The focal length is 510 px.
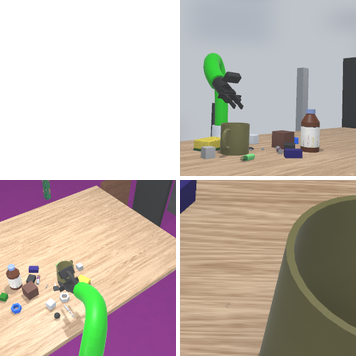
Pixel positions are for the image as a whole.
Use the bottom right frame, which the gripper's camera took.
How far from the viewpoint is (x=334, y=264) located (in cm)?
25.5

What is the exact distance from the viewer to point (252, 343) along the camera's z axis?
10.55 inches

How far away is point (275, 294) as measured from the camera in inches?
8.49

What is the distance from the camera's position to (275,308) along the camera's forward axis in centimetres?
21.3
